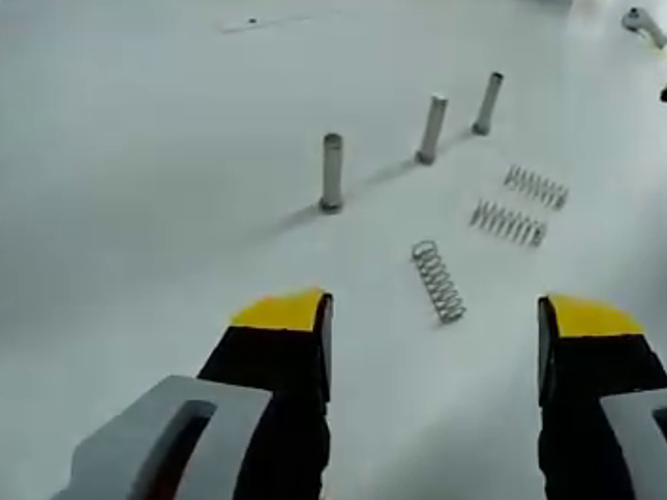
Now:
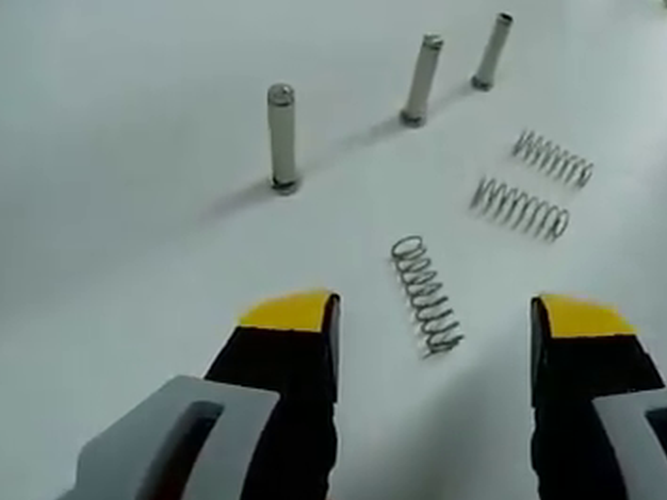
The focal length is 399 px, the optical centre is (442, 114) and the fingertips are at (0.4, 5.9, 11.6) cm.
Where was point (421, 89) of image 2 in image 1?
[432, 135]
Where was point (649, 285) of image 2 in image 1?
[623, 288]
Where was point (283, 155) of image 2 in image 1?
[332, 184]
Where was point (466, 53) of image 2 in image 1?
[466, 104]
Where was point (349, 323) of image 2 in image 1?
[360, 325]
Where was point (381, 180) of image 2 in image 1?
[402, 204]
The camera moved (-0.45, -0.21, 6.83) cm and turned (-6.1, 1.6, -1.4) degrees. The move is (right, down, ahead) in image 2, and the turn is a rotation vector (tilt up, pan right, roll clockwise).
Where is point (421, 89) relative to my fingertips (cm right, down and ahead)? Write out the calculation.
Same point in image 1: (432, 135)
Lens distortion: small
With the camera's turn undone = (432, 135) rotated by (6.1, -1.6, 1.4) degrees = (421, 92)
Parallax in y = 92 - 89 = 3 px, too small to triangulate
Estimated depth ≈ 23.1 cm
Right of the camera = (x - centre x) × depth / focal length = (421 - 442) × 23.1 / 399 = -1.2 cm
Down from the camera = (y - centre y) × depth / focal length = (89 - 114) × 23.1 / 399 = -1.4 cm
From the fingertips = (right, down, depth) - fingertips = (-1.2, -1.4, 23.1) - (0.4, 5.9, 11.6) = (-1.6, -7.3, 11.5) cm
Between the fingers? no
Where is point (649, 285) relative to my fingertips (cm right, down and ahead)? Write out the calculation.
Same point in image 1: (623, 288)
Lens distortion: too large to triangulate
Estimated depth ≈ 18.9 cm
Right of the camera ≈ 11.7 cm
Down from the camera ≈ 9.7 cm
From the fingertips = (right, down, depth) - fingertips = (11.7, 9.7, 18.9) - (0.4, 5.9, 11.6) = (11.3, 3.8, 7.3) cm
Between the fingers? no
